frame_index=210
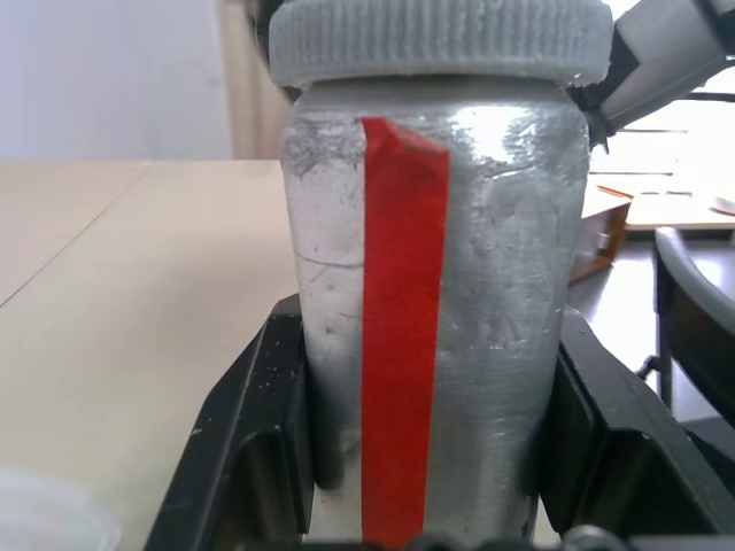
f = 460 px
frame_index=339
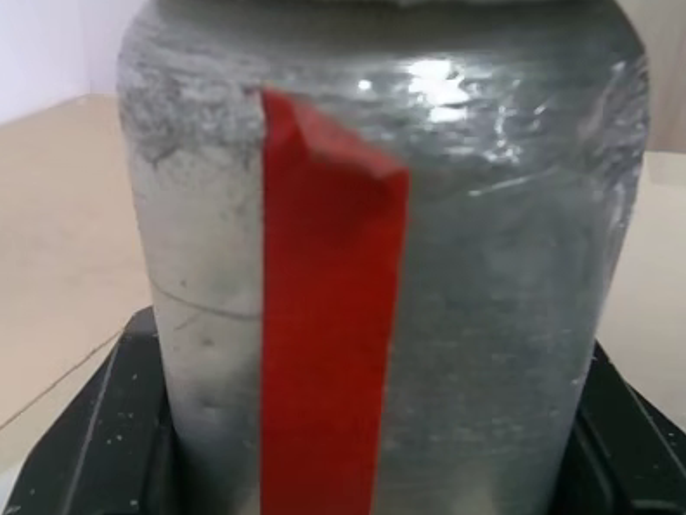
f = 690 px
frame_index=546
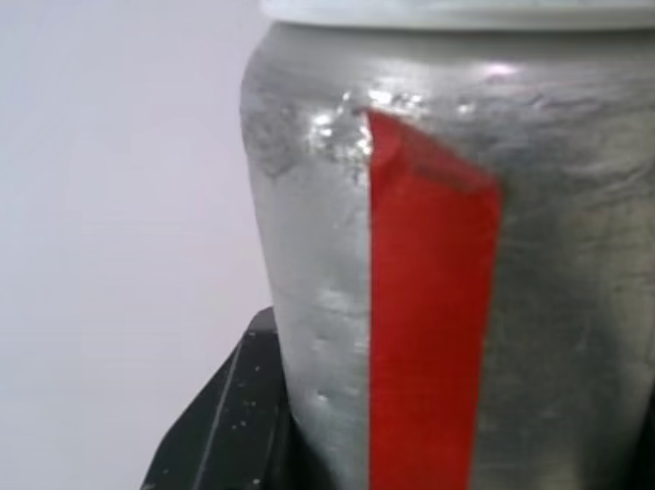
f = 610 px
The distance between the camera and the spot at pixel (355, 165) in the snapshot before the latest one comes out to 0.055 m.
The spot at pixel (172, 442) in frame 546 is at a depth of 0.065 m.
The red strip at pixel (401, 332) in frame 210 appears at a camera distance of 0.058 m.
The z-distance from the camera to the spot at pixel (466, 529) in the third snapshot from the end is 0.070 m.
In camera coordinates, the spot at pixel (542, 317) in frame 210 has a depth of 0.060 m.
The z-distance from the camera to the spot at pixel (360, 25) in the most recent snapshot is 0.057 m.
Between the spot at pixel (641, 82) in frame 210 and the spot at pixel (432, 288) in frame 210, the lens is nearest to the spot at pixel (432, 288) in frame 210.
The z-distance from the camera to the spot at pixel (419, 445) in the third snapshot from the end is 0.063 m.
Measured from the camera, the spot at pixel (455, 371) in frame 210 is 0.059 m away.
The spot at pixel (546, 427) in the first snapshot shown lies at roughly 0.068 m from the camera.
